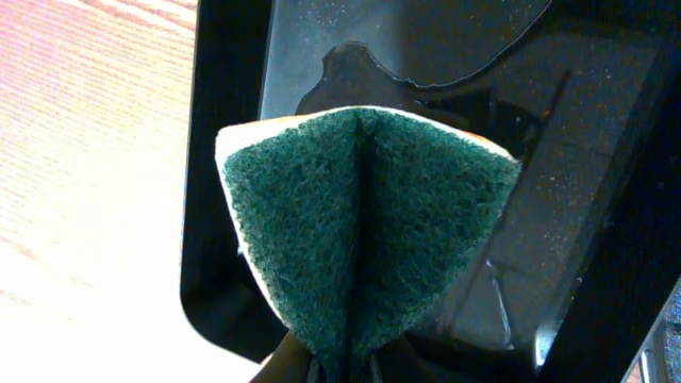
need distance the spot at pixel <214, 40> to the folded green sponge at pixel <362, 222>
A. 41 cm
B. 22 cm
C. 11 cm
D. 79 cm
C. 11 cm
Say how far the spot at pixel <52, 251> is from the spot at pixel <223, 109>.
A. 12 cm
B. 7 cm
C. 36 cm
D. 21 cm
D. 21 cm
Of the spot at pixel <223, 109> and the folded green sponge at pixel <362, 222>, which lies nearer to the camera?
A. the folded green sponge at pixel <362, 222>
B. the spot at pixel <223, 109>
A. the folded green sponge at pixel <362, 222>
